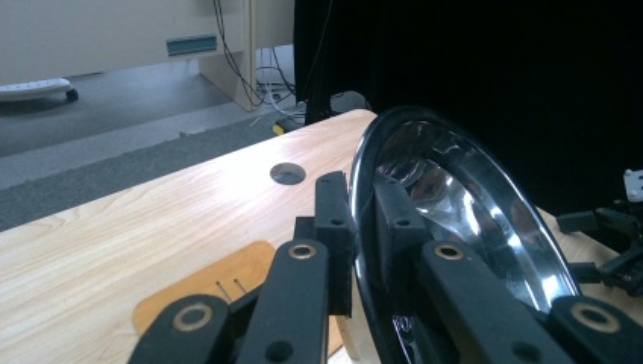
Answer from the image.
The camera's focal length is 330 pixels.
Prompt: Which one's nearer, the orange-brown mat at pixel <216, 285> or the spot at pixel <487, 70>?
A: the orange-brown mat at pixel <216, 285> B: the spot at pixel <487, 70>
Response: A: the orange-brown mat at pixel <216, 285>

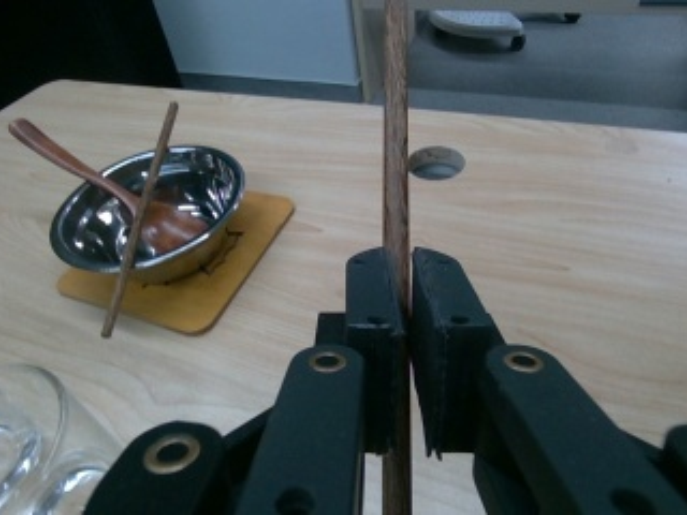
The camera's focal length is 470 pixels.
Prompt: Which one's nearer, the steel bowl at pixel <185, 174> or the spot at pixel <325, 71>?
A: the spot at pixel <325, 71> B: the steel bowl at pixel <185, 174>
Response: B: the steel bowl at pixel <185, 174>

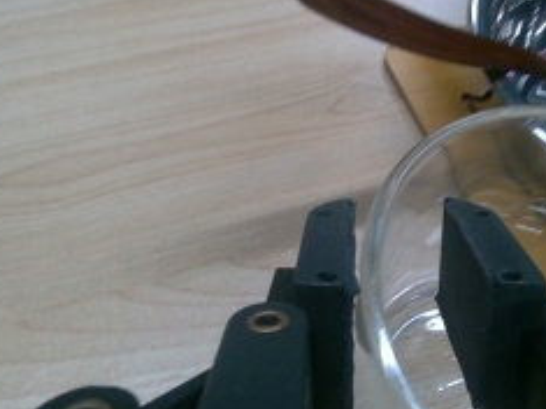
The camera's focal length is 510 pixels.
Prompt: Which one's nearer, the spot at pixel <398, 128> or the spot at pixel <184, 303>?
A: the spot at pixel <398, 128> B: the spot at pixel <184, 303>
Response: B: the spot at pixel <184, 303>

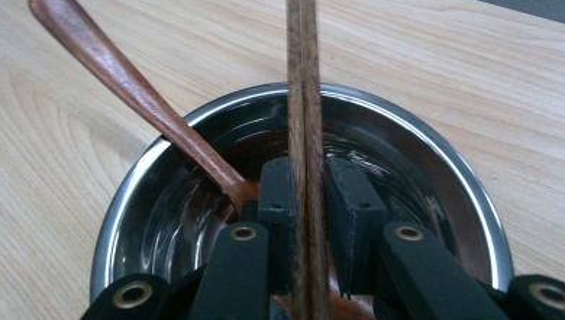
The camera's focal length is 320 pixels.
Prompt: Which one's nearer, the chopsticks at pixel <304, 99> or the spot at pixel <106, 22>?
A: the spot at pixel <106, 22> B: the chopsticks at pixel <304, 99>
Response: B: the chopsticks at pixel <304, 99>

